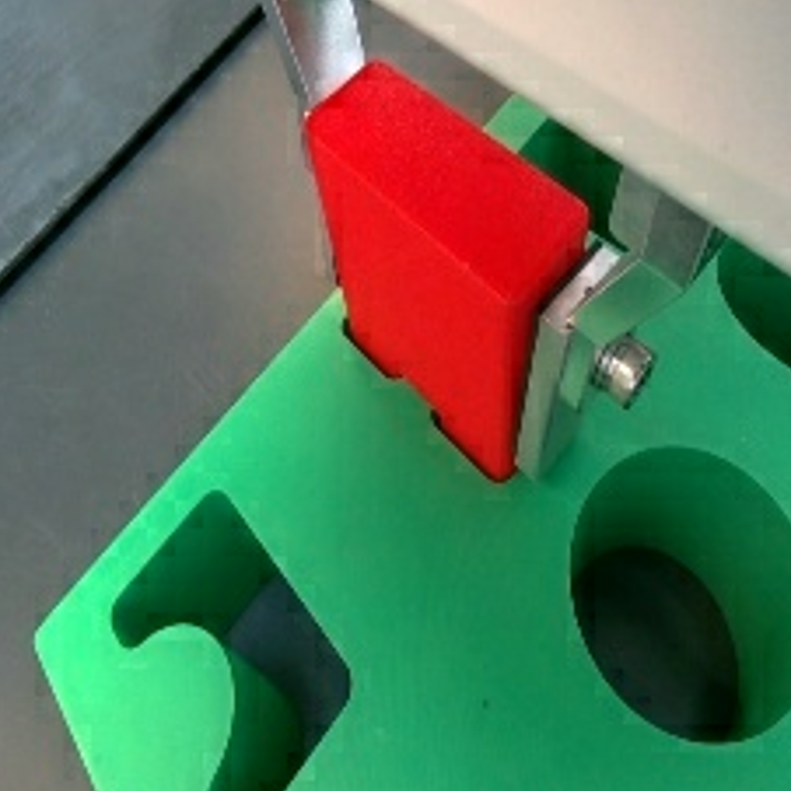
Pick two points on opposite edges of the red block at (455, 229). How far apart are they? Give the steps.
Actual size ~ 5.8 cm
Edge pixels: (369, 352), (510, 152)
Apparent size = sqrt((510 - 369)**2 + (352 - 152)**2) = 245 px
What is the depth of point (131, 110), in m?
0.306
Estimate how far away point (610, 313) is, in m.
0.099
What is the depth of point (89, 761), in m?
0.129
